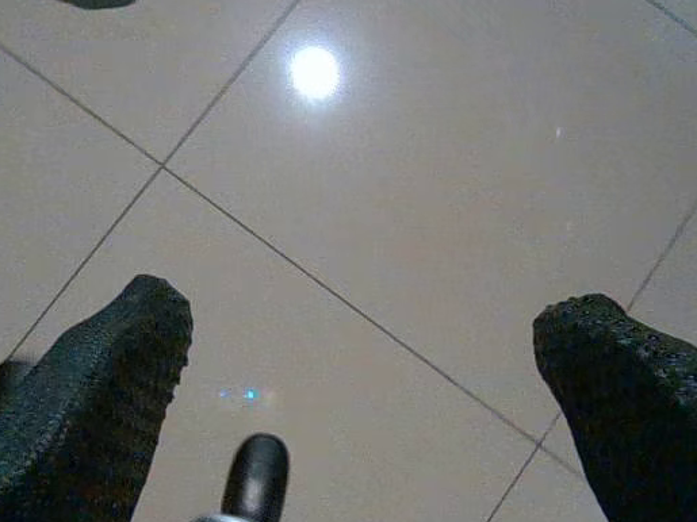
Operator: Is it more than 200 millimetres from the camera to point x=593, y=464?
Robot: No.
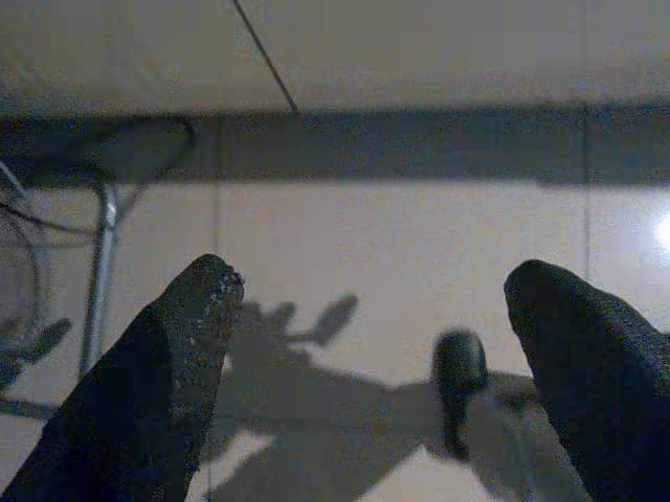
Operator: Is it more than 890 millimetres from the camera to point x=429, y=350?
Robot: No.
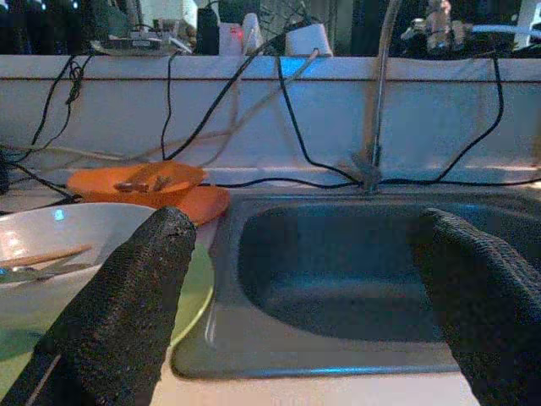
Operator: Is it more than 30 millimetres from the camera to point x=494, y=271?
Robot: Yes.
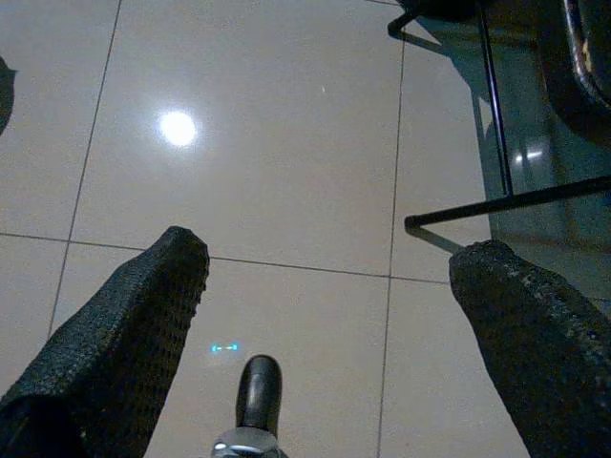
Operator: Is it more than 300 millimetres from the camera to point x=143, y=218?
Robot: Yes.
